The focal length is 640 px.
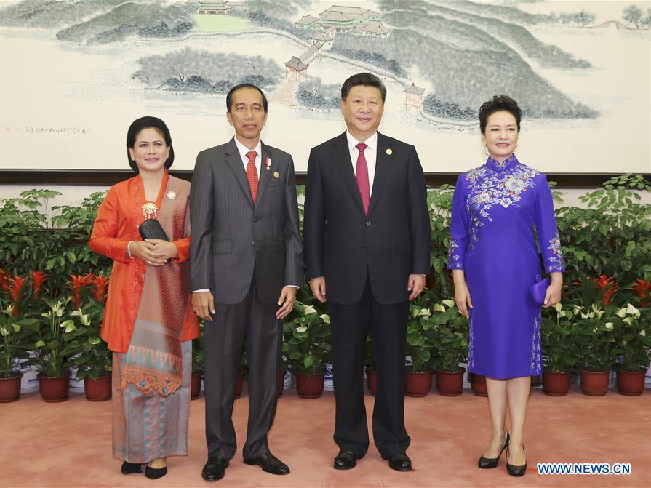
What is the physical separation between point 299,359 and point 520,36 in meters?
3.04

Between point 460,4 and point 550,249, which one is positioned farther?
point 460,4

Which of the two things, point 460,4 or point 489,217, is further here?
point 460,4

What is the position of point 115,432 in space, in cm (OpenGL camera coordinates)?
(-88, -79, -267)

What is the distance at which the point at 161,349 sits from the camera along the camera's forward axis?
8.48 feet

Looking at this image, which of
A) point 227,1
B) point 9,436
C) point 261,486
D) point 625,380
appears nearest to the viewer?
point 261,486

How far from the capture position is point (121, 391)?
262 cm

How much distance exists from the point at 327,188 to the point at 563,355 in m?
2.10

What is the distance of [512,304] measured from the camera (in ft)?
8.69

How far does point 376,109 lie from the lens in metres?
2.72

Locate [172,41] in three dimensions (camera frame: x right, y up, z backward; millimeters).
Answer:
(-1115, 1476, -4647)

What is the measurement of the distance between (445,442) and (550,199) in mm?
1271

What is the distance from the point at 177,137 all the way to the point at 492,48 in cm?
250

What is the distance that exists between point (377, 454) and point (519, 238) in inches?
45.6

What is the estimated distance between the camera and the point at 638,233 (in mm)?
4463

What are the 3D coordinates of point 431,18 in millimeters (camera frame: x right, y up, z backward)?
(807, 1713, -4837)

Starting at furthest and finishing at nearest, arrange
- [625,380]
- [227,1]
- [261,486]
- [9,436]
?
[227,1], [625,380], [9,436], [261,486]

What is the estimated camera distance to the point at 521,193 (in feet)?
8.69

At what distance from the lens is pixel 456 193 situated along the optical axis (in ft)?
9.28

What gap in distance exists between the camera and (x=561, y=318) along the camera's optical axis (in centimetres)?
417

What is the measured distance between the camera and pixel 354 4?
477 centimetres

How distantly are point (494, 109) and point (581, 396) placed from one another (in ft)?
6.98
